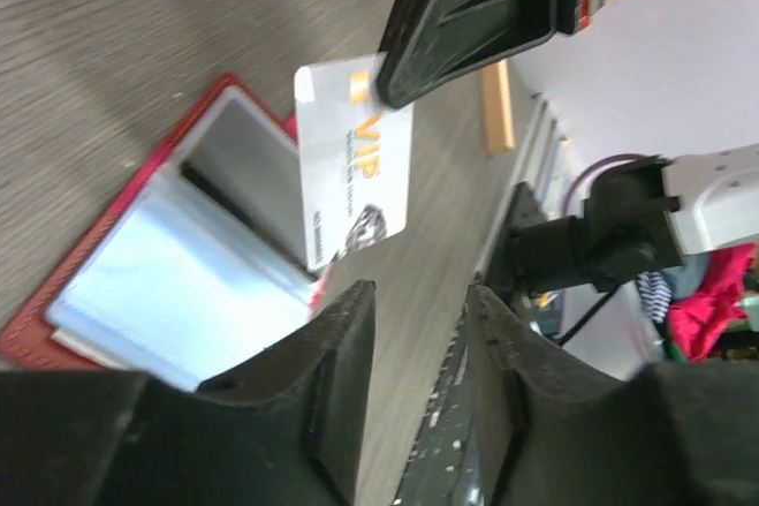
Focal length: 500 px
The card @ column 354, row 131 sideways from the fingers: how far?
A) left by 1.0 in
B) right by 1.0 in
A
Does the TCP fall short of the card @ column 354, row 131 after 1.5 in along its heading?
A) No
B) Yes
B
